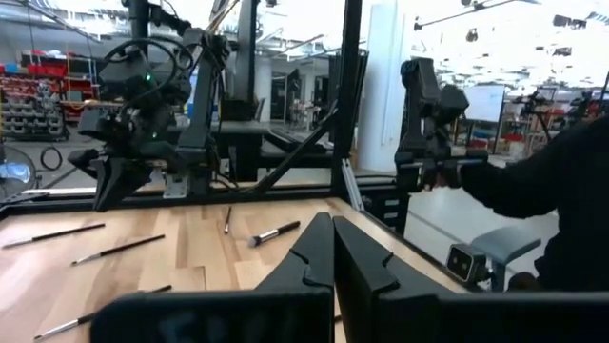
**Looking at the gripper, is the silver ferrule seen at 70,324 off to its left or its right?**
Left, that's it.

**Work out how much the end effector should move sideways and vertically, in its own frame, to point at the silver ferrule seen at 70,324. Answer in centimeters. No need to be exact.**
Go 25 cm left and 20 cm down.

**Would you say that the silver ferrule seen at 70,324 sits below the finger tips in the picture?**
Yes.

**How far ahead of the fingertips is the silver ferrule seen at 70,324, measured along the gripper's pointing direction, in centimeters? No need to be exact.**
Estimated 15 cm.

